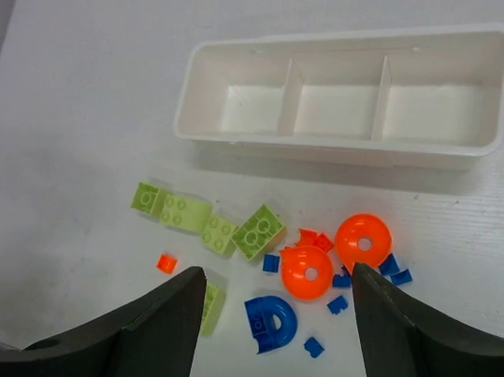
Direction to move the gripper sideways, away from the orange domes: left.
Relative to the blue arch, the gripper is on the right.
